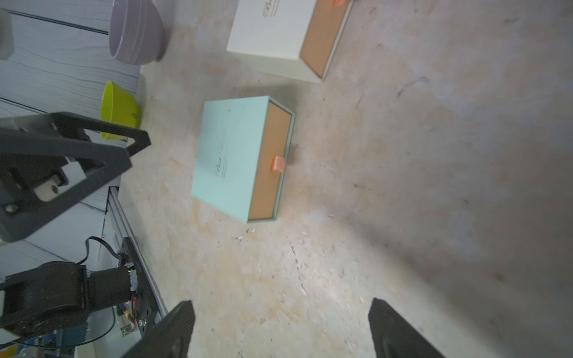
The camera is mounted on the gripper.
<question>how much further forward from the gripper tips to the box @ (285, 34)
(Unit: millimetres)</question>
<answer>111</answer>
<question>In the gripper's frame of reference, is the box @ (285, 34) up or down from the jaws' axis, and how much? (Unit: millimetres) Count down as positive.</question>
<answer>-117</answer>
